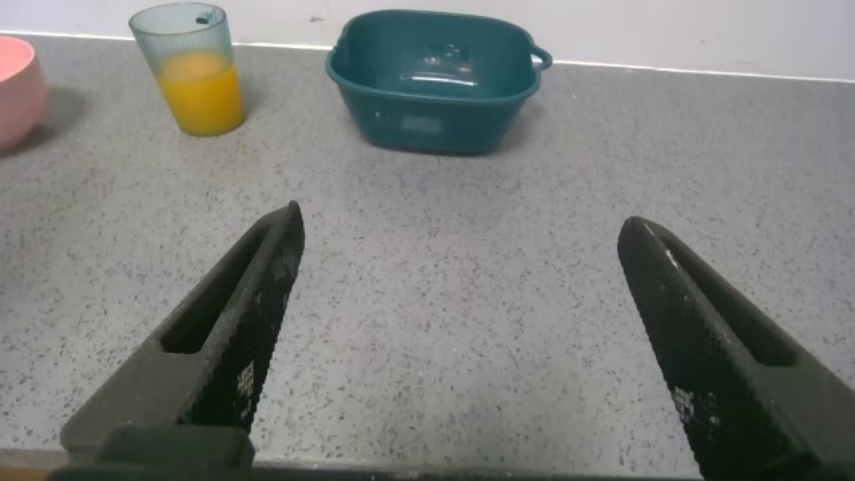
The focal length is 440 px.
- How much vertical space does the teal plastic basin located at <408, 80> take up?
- 3.2 in
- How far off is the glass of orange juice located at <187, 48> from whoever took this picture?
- 15.5 in
